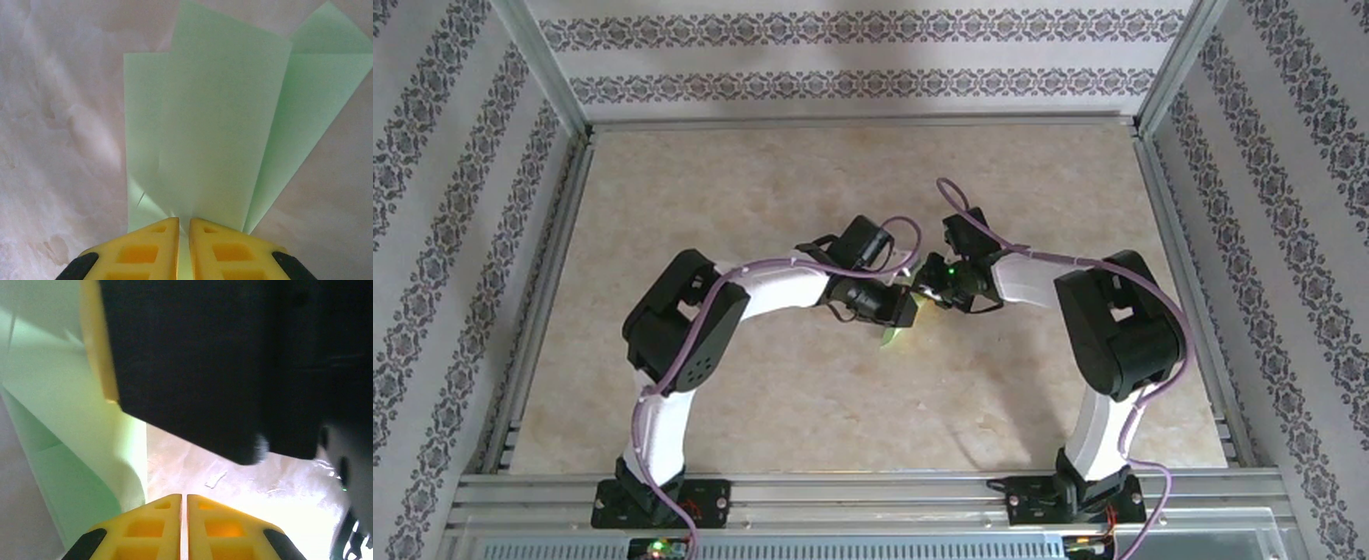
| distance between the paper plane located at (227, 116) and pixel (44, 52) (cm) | 10.8 |
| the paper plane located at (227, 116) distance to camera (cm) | 7.3 |
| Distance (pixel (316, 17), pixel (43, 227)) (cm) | 21.4 |
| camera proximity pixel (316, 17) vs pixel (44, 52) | pixel (316, 17) |
